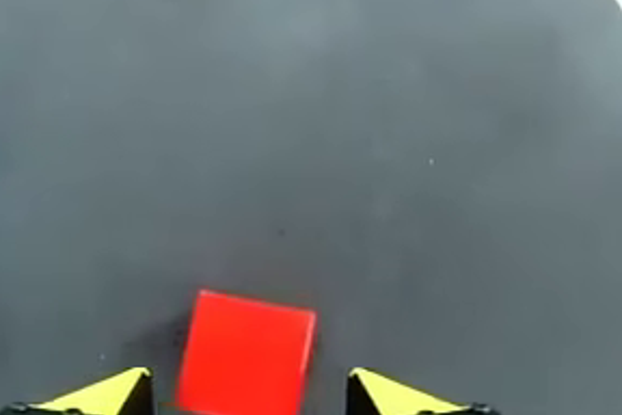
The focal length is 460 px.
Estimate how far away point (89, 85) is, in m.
0.165
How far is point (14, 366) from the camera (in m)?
0.137
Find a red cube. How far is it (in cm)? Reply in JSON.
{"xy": [242, 368], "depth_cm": 10.5}
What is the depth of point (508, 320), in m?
0.131
